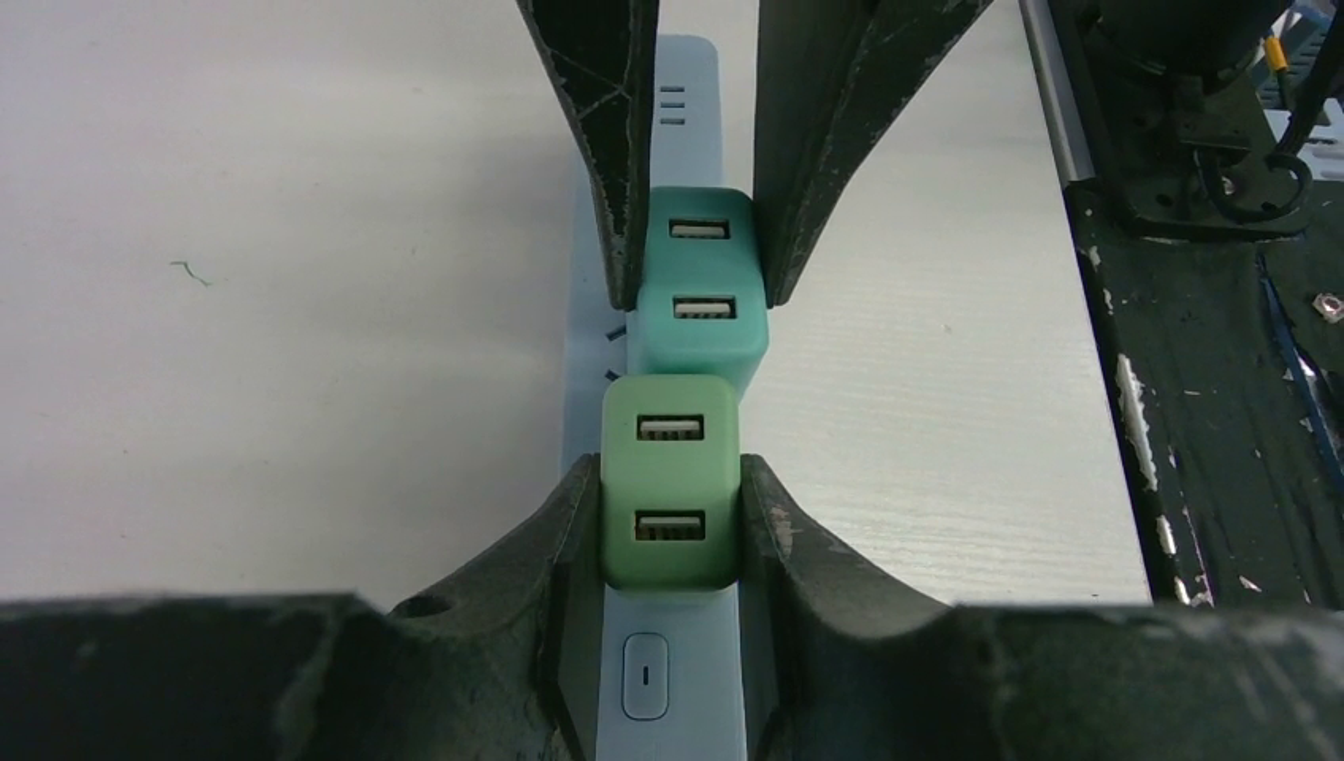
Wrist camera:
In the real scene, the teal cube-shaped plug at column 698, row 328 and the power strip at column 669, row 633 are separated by 6.8 centimeters, point to point.
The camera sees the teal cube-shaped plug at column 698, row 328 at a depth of 12.9 centimeters.
